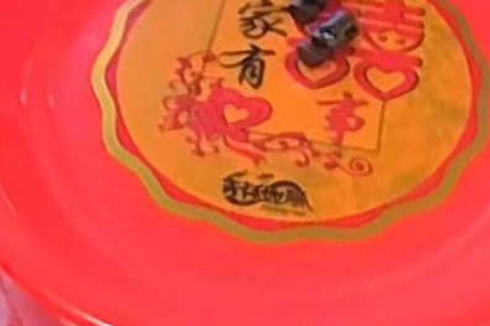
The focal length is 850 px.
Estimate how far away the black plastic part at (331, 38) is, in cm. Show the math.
Edges: (299, 61), (355, 16)
Actual span ≈ 3.0 cm
Apparent span = √((355 − 299)² + (61 − 16)²) = 72 px
Distance = focal length × actual span / apparent span = 850 × 3.0 / 72 = 35.4 cm
